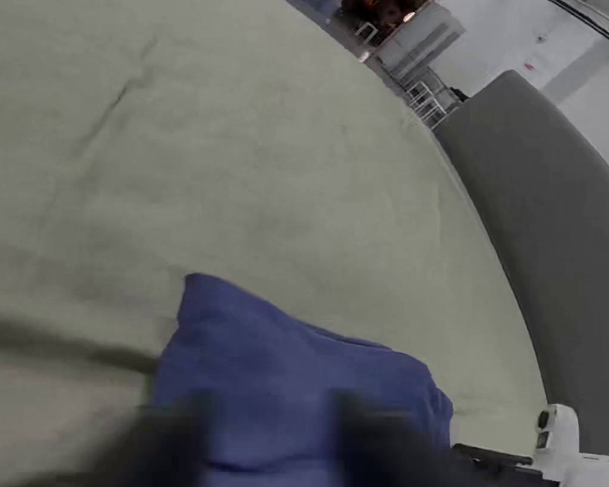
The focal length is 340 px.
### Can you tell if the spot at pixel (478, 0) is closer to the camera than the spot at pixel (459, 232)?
no

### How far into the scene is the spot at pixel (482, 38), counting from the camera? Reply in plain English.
Estimated at 247.4 in.

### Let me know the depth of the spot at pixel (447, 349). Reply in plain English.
Roughly 16.7 in from the viewpoint.

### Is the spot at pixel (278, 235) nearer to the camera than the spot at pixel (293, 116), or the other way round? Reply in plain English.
Looks like the spot at pixel (278, 235).

